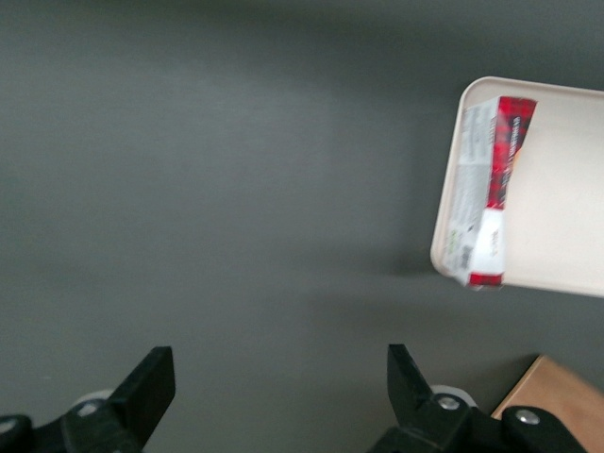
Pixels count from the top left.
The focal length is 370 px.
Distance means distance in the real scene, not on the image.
> If I drew a straight line from pixel <247, 245> to pixel <276, 203>, how long would it be? Tell me briefly.
About 73 mm, straight-line.
> Point to any box.
<486, 194>
> How much distance separates the camera from pixel <102, 255>? Tell me briefly.
The depth is 524 mm.
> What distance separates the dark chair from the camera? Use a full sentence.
This image doesn't seem to have a dark chair in it.
